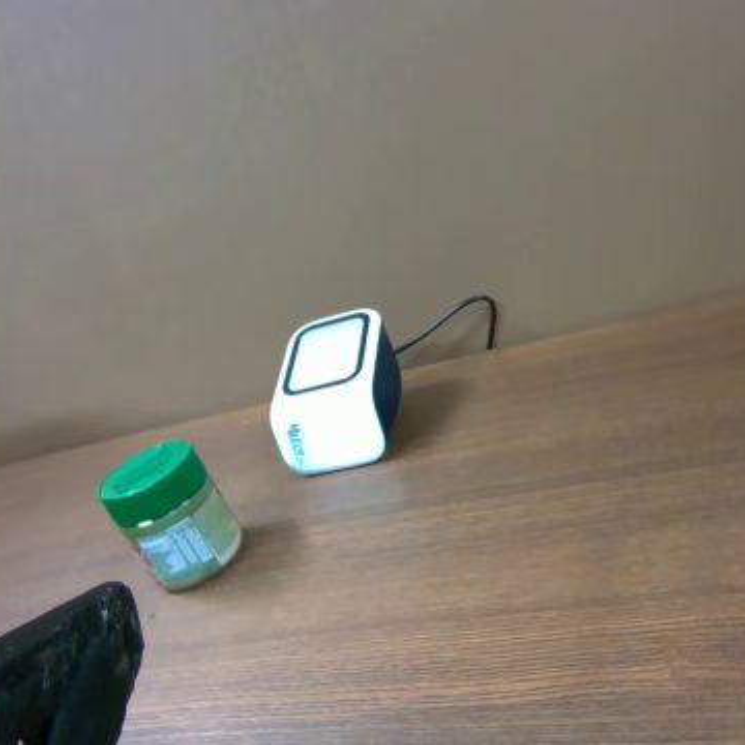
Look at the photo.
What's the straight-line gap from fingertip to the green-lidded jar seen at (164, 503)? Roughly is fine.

The Euclidean distance from the gripper fingertips to the green-lidded jar seen at (164, 503) is 39 cm.

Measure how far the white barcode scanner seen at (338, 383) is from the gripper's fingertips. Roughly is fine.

The Euclidean distance from the gripper fingertips to the white barcode scanner seen at (338, 383) is 44 cm.

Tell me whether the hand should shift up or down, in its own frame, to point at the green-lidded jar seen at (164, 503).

In gripper coordinates, pointing straight at the green-lidded jar seen at (164, 503) requires the gripper to move down.

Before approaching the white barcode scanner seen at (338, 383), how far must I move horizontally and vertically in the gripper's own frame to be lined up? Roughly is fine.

Aligning the claw with the white barcode scanner seen at (338, 383) in the gripper's frame takes 10 cm left and 15 cm down.

